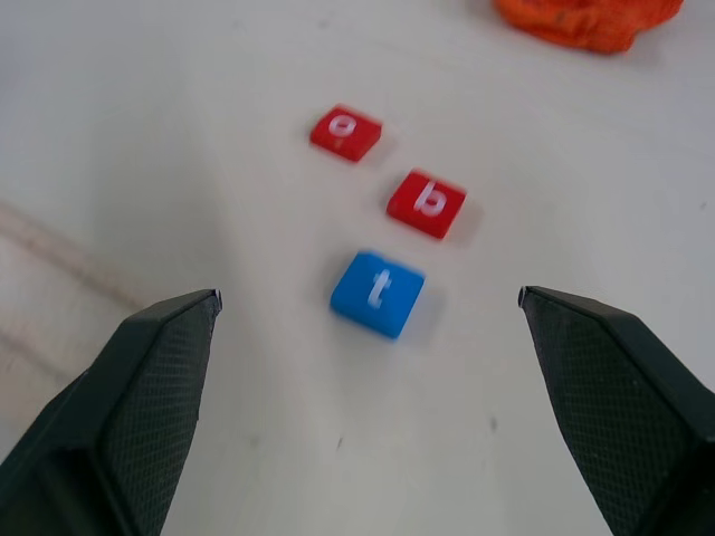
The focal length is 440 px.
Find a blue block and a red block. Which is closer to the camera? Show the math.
Blue block: pixel (375, 293), depth ≈ 18.8 cm
Red block: pixel (346, 133), depth ≈ 25.0 cm
Compare the depths: 18.8 < 25.0
Closer to the camera: blue block
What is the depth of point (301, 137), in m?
0.26
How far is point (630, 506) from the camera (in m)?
0.07
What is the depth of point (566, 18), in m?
0.33
